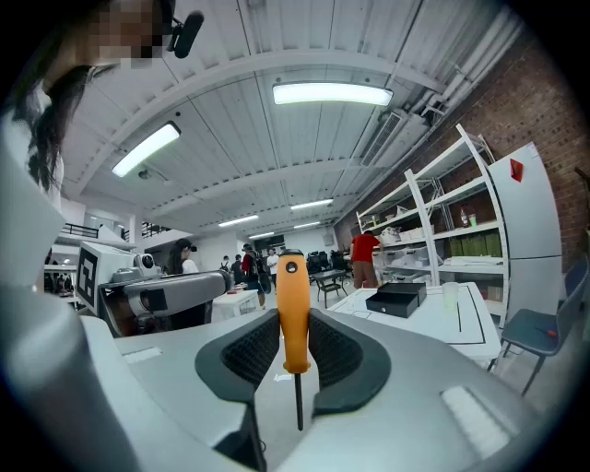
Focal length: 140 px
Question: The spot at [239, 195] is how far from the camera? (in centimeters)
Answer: 335 centimetres.

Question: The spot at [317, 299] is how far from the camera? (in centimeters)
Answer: 330 centimetres.

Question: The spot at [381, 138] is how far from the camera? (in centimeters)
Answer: 177 centimetres.

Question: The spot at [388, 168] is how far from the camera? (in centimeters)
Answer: 259 centimetres.

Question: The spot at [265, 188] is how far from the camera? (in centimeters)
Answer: 329 centimetres.

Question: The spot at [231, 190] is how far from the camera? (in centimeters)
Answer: 267 centimetres.

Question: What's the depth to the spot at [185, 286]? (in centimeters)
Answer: 11 centimetres.

